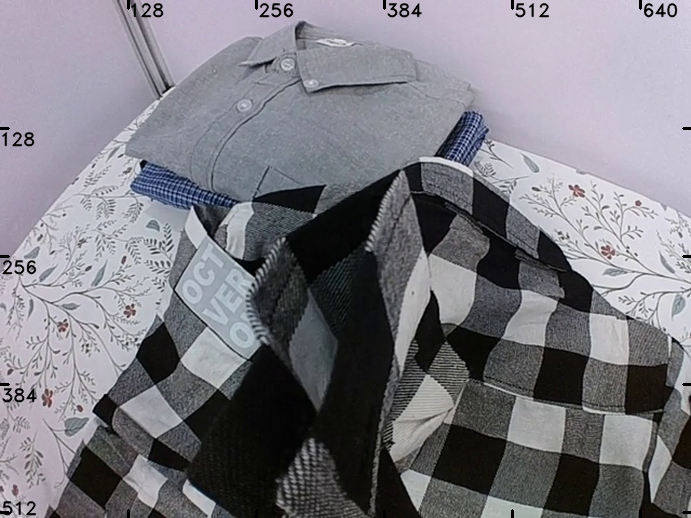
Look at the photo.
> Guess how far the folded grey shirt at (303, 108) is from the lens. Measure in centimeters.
25.6 cm
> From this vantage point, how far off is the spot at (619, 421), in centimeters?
19.6 cm
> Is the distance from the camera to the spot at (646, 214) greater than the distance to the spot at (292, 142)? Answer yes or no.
Yes
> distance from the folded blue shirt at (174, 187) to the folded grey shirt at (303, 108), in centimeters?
12.8 cm
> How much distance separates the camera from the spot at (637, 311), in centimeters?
24.6 cm
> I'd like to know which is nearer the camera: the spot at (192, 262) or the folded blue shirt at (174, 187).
The spot at (192, 262)
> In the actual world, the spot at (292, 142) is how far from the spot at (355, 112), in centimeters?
6.0 cm
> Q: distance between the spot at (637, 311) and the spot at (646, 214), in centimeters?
12.6 cm
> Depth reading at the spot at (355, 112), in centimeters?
26.3 cm
